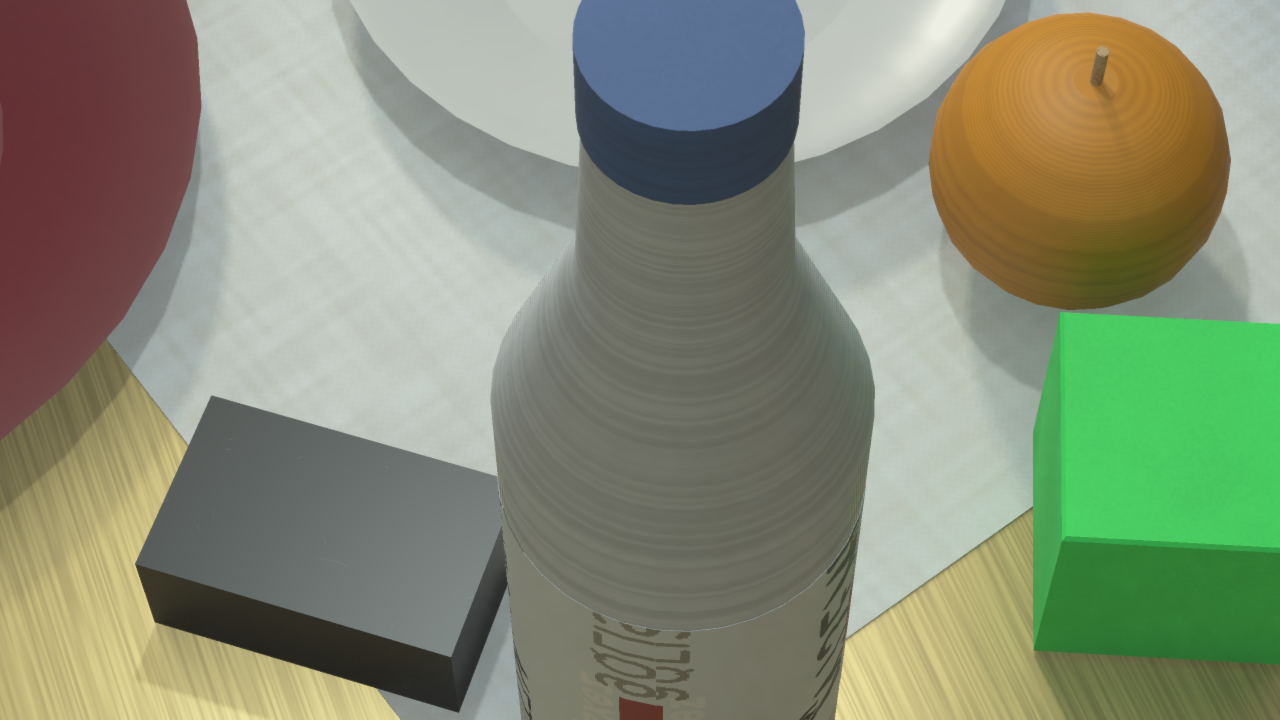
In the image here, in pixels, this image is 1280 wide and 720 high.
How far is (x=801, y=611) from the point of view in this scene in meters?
0.477

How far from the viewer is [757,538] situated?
0.447 metres

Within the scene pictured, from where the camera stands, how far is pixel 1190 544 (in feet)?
1.799

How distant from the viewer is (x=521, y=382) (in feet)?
1.472

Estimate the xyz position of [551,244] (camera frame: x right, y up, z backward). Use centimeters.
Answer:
(-1.9, 2.5, -64.1)

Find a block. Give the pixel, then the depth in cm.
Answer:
[329, 553], 57.4 cm

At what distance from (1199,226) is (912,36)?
8.6 centimetres

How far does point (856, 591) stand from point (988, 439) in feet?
0.148

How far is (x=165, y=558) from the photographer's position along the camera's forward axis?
1.882ft

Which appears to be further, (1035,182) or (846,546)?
(1035,182)

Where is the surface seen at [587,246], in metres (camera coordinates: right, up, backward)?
(-0.007, 0.016, -0.414)

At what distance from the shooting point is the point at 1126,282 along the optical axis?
60.1 centimetres

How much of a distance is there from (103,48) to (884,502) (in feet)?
0.652

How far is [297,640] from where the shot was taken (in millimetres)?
580

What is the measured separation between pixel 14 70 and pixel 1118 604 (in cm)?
27.0

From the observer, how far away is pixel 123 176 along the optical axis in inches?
24.93

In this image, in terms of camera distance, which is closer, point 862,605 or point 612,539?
point 612,539

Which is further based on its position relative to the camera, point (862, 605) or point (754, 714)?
point (862, 605)
